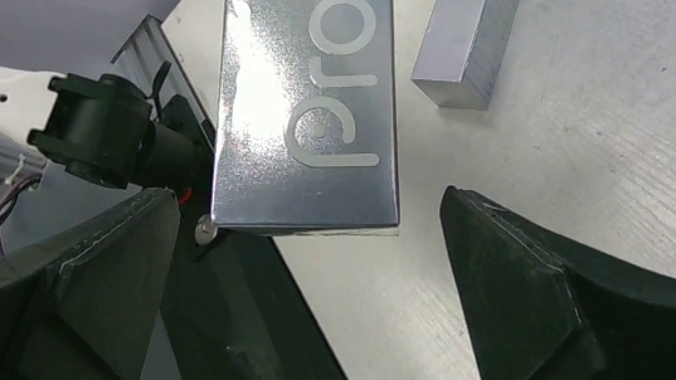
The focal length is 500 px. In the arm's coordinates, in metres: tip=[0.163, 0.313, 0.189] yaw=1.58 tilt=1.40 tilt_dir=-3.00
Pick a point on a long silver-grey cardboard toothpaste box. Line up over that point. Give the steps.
Long silver-grey cardboard toothpaste box: pixel (306, 145)
Where the gripper would land: (501, 289)
Offset right in the picture ≈ 0.024 m (as if seen from straight overhead; perspective puts the point's pixel left of the landing spot)
Offset up in the picture ≈ -0.003 m
Picture right, in the arm's axes = (cos(yaw), sin(yaw)) = (cos(1.58), sin(1.58)) = (-0.009, 1.000)
Picture up, in the arm's axes = (-sin(yaw), cos(yaw)) = (-1.000, -0.009)
Move = offset right × picture right + offset up × picture up = 0.024 × (-0.009, 1.000) + (-0.003) × (-1.000, -0.009) = (0.003, 0.024) m
New position = tip + move = (0.163, 0.313) + (0.003, 0.024) = (0.166, 0.337) m
Distance to move = √(0.003² + 0.024²) = 0.024 m
Lined up before the move (within 0.02 m)? 0.024 ≥ 0.02, so no
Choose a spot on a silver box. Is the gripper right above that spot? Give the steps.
Silver box: pixel (457, 64)
Where the gripper would land: (501, 289)
Offset right in the picture ≈ 0.007 m (as if seen from straight overhead; perspective puts the point's pixel left of the landing spot)
Offset up in the picture ≈ 0.130 m
Picture right, in the arm's axes = (cos(yaw), sin(yaw)) = (cos(1.58), sin(1.58)) = (-0.009, 1.000)
Picture up, in the arm's axes = (-sin(yaw), cos(yaw)) = (-1.000, -0.009)
Move = offset right × picture right + offset up × picture up = 0.007 × (-0.009, 1.000) + 0.130 × (-1.000, -0.009) = (-0.130, 0.006) m
New position = tip + move = (0.163, 0.313) + (-0.130, 0.006) = (0.033, 0.319) m
Distance to move = √((-0.130)² + 0.006²) = 0.130 m
Lined up (within 0.02 m)? 0.130 ≥ 0.02, so no
